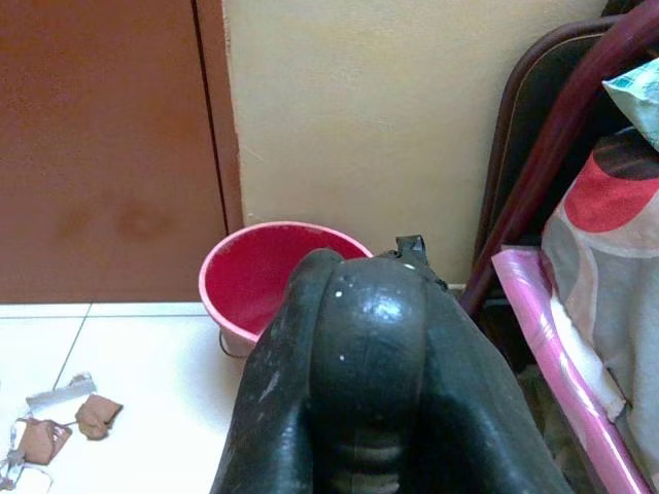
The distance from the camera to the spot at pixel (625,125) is 54 cm.
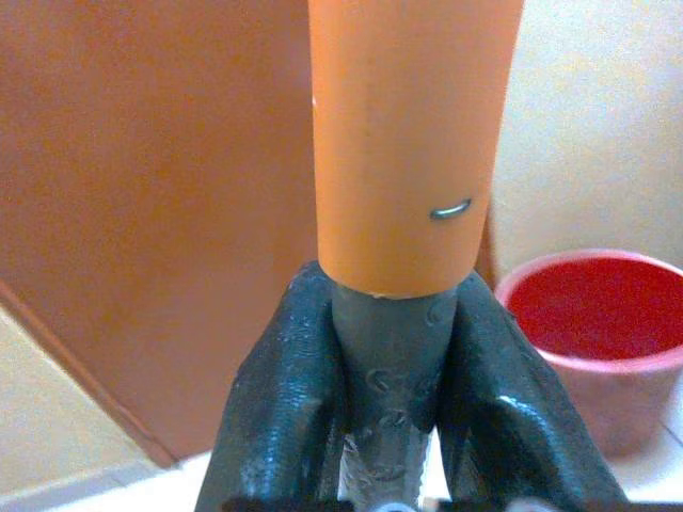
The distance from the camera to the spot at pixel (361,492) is 9 cm.
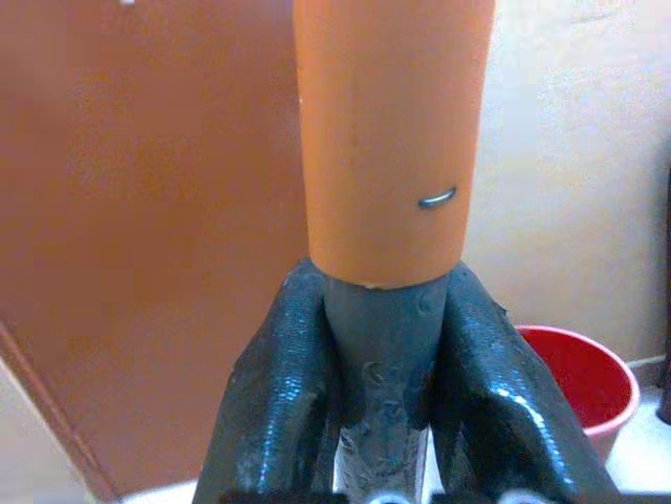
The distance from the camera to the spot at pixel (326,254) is 6 cm.
